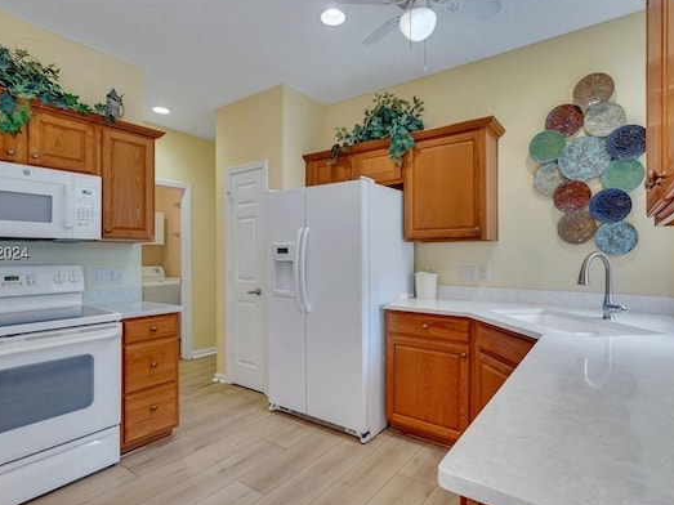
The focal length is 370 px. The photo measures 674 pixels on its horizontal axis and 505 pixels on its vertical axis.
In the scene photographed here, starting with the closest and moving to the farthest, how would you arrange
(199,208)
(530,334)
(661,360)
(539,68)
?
(661,360) → (530,334) → (539,68) → (199,208)

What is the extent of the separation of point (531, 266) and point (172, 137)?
4.08 m

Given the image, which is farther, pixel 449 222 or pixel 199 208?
pixel 199 208

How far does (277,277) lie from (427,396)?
56.4 inches

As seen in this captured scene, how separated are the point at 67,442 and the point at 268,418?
1.32 meters

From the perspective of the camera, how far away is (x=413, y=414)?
255cm

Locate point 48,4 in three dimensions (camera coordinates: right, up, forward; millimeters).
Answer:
(-1790, 1538, 2332)

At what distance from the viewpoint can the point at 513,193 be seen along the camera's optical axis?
2759 millimetres

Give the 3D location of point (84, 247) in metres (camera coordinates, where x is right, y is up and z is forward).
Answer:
(-1.81, 0.03, 2.67)

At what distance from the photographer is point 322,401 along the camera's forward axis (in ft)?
8.91

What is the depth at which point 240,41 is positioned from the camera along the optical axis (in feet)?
8.95

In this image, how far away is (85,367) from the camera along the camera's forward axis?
2121 millimetres

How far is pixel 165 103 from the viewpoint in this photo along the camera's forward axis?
3768 mm

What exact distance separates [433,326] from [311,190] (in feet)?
4.33

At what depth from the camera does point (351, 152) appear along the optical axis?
10.6 feet

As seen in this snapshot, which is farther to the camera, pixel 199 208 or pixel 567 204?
pixel 199 208

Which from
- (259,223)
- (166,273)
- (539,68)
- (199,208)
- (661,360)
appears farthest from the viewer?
(166,273)

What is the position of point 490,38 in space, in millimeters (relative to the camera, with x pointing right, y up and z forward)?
(1095, 1528, 2634)

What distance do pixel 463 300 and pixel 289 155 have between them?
198 cm

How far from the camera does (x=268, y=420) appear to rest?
2876 mm

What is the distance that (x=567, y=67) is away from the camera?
257 cm

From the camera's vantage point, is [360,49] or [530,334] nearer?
[530,334]

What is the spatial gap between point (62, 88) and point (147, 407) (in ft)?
7.56
